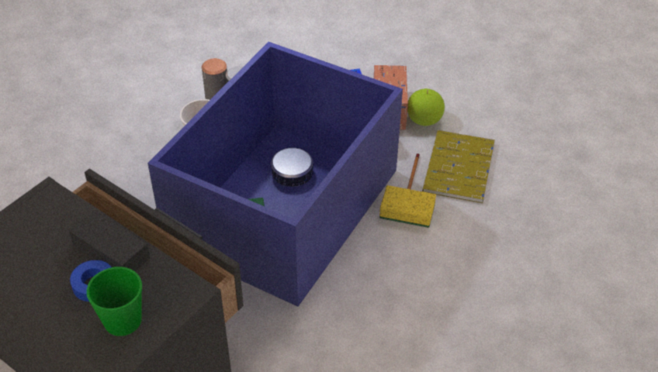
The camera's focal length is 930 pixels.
> From where this photo was taken, how far away is the sponge at <407, 206>?
It's roughly 1.80 metres from the lens.
> The spot at <195, 112> and the can at <292, 167>: distance?
I'd say 0.25 metres.
> What's the depth to the cup at <116, 294>?
1.32 metres from the camera.
> please estimate depth for the book at <458, 167>
I'd estimate 1.91 metres.
> The book at <458, 167> is how far from the spot at <438, 153>?
It's about 0.06 metres.
